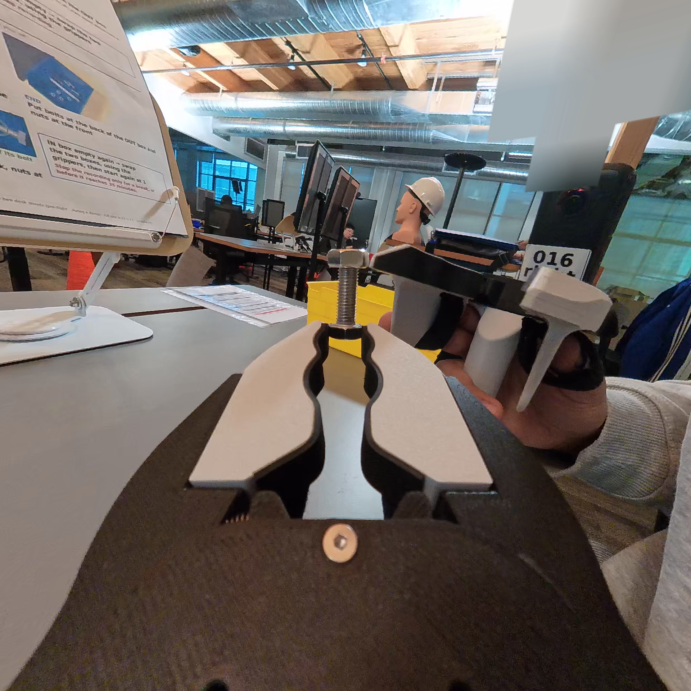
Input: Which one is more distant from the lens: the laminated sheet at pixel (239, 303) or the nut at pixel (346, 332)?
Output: The laminated sheet.
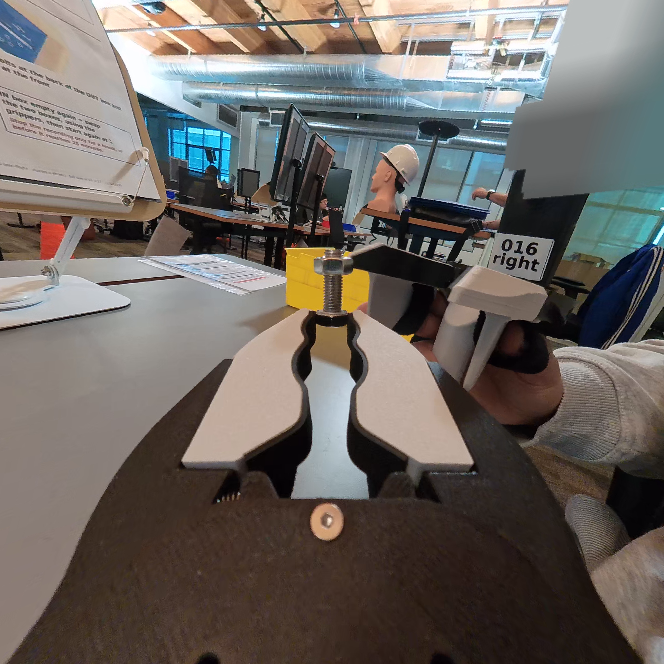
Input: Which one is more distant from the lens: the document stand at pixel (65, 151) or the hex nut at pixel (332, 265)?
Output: The document stand.
